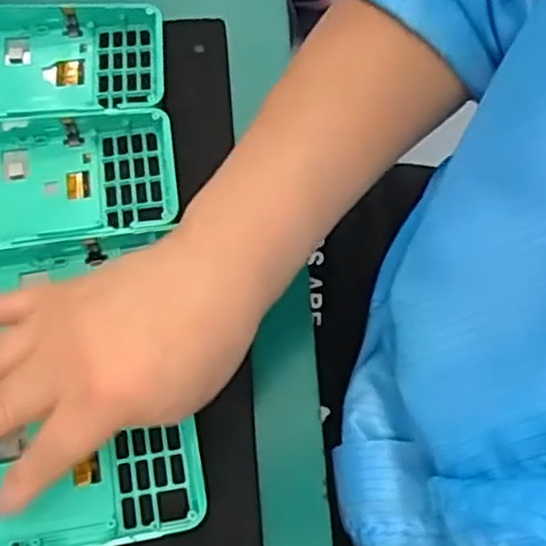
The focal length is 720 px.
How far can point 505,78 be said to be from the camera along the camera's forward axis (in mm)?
263

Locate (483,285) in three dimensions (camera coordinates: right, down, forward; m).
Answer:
(0.077, 0.004, 0.269)

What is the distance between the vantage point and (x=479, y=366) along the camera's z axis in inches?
10.18

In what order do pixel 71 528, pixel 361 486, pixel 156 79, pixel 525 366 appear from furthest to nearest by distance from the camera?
pixel 156 79 > pixel 361 486 > pixel 71 528 > pixel 525 366

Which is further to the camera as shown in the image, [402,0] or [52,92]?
[52,92]

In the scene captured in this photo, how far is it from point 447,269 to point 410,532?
147mm

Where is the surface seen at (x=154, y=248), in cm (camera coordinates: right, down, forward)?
(-5.2, -1.1, 31.1)

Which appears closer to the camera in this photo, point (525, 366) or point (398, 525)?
point (525, 366)

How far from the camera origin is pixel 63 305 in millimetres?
304

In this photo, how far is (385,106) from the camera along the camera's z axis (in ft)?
1.02

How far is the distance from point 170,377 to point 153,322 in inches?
0.92

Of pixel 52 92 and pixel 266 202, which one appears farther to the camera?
pixel 52 92

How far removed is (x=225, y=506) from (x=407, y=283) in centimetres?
13.7

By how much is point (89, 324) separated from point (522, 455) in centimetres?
16.9

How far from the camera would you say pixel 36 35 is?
1.410 feet

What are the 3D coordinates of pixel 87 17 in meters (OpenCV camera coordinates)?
(-0.113, -0.155, 0.426)

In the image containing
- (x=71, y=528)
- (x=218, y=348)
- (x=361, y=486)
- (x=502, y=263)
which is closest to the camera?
(x=502, y=263)

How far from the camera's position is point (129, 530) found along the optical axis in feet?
1.10

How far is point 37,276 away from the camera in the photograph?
14.92 inches

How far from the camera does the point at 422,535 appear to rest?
1.170 ft

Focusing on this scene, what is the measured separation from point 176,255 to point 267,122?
0.237 feet

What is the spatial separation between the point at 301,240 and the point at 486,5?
122mm

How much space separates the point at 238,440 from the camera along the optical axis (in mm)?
352
